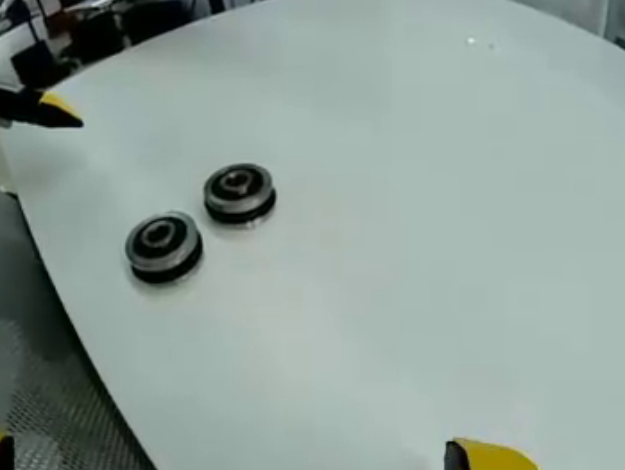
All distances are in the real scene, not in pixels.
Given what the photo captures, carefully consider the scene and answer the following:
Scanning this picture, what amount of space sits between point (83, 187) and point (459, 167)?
29.3 cm

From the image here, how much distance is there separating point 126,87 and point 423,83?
1.159 ft

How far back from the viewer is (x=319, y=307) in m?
0.185

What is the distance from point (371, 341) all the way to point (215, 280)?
0.288 feet

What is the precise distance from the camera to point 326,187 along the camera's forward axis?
0.812 feet

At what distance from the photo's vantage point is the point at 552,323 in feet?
0.568

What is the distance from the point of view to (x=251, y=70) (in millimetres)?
401

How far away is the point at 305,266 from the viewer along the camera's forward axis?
203 mm

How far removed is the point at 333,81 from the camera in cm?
36.7

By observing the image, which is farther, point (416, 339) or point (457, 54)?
point (457, 54)

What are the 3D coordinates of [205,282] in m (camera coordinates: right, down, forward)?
(-0.057, 0.026, 0.197)

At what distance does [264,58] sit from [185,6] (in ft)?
6.571

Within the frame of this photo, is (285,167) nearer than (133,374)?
No

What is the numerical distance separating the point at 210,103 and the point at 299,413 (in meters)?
0.301

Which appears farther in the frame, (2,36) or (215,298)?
(2,36)

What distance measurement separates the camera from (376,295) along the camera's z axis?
0.190 metres

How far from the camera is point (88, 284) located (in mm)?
196

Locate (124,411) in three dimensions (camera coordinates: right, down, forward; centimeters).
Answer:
(-8.3, 8.1, 14.4)

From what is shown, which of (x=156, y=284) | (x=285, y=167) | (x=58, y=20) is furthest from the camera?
(x=58, y=20)

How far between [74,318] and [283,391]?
0.413 feet

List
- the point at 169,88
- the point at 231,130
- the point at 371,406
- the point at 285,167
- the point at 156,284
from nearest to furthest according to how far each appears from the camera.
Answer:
the point at 371,406 → the point at 156,284 → the point at 285,167 → the point at 231,130 → the point at 169,88

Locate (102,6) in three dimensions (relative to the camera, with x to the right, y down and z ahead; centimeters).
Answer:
(-35.4, -43.2, 52.5)

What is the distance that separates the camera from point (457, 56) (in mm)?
426
